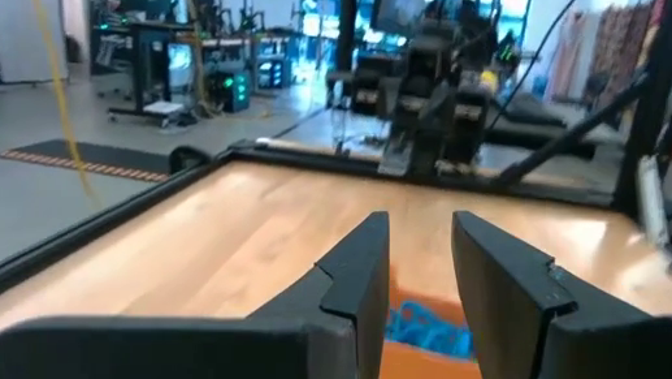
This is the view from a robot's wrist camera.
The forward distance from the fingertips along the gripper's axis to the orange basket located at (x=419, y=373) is 0.121 m.
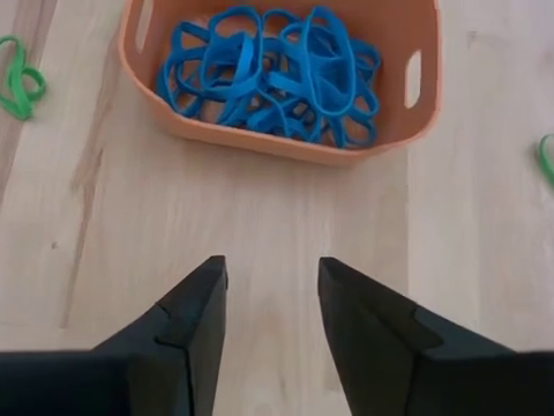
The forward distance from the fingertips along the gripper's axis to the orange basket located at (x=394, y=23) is 0.143 m.
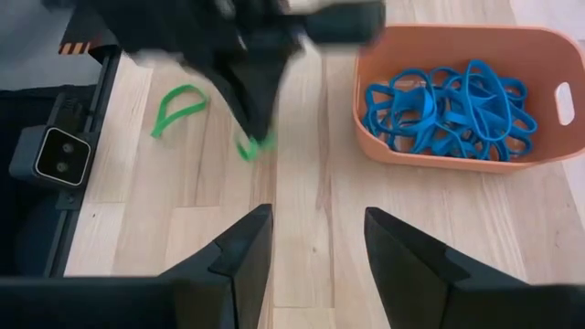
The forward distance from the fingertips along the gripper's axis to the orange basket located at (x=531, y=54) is 0.149 m.
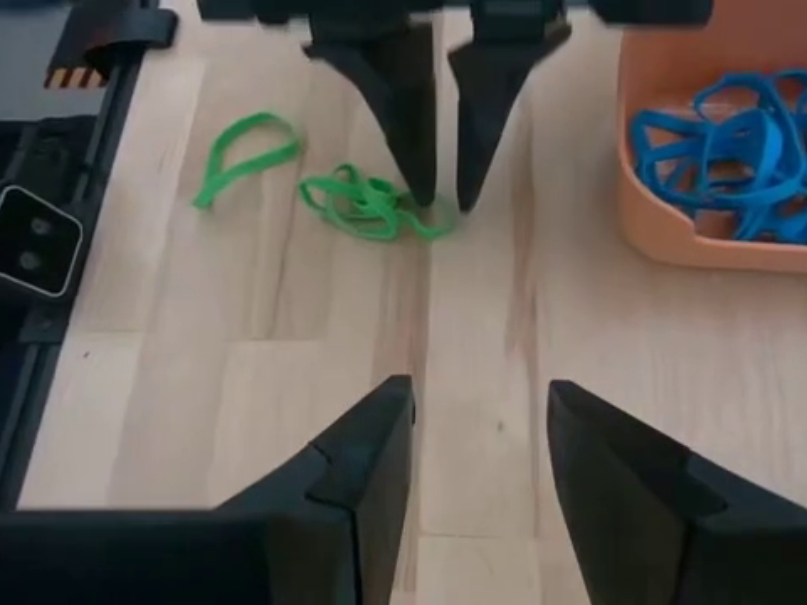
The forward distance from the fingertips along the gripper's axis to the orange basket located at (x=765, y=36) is 0.151 m.
